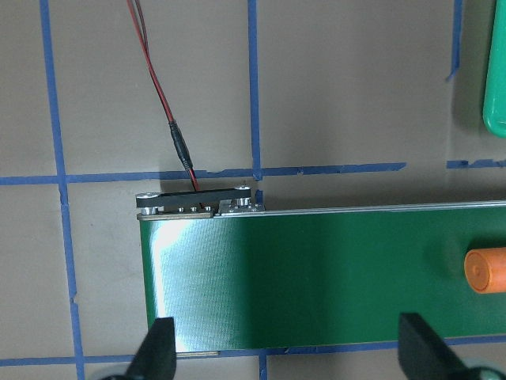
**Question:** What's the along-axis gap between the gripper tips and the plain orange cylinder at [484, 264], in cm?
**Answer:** 21.9 cm

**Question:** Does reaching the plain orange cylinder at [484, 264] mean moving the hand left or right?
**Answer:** right

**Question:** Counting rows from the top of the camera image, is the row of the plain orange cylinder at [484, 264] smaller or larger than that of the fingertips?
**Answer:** smaller

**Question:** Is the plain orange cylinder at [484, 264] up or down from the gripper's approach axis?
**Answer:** down

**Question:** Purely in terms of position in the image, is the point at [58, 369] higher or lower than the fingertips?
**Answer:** lower

